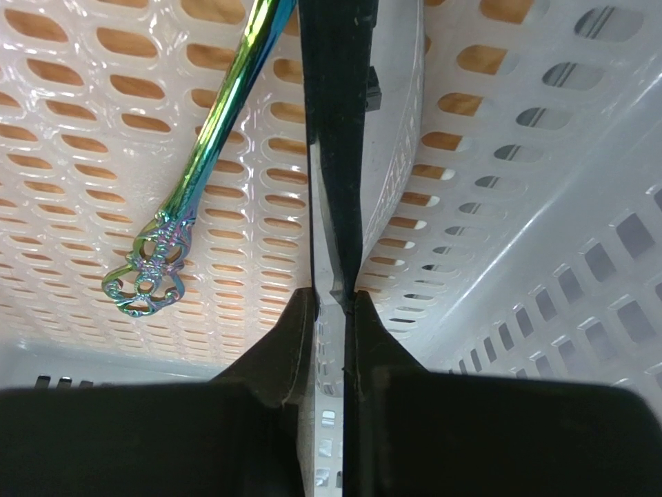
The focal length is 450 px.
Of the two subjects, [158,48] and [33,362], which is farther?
[33,362]

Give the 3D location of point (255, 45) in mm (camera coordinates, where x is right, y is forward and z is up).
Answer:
(-13, 76, 35)

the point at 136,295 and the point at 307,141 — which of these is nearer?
the point at 307,141

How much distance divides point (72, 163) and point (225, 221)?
39 millimetres

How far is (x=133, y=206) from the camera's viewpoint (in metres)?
0.12

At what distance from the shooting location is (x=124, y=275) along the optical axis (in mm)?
149

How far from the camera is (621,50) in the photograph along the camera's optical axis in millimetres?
72

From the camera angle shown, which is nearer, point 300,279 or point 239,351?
point 300,279

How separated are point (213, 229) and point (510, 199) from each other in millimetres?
78

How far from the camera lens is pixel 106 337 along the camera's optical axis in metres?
0.21

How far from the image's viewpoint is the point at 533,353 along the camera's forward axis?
0.12 m

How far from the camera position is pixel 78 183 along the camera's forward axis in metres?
0.11

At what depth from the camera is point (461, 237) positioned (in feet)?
0.39

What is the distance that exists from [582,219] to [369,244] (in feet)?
0.17

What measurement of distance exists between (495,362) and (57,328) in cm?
18.7

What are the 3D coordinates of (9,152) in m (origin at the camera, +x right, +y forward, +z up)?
(-0.077, 0.105, 0.023)

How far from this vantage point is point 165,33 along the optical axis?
77 millimetres

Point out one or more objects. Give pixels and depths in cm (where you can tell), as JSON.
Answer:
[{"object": "white basket", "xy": [618, 228], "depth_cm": 9.1}, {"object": "slim utensil", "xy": [337, 124]}, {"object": "iridescent utensil", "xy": [203, 156], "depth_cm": 9.7}]
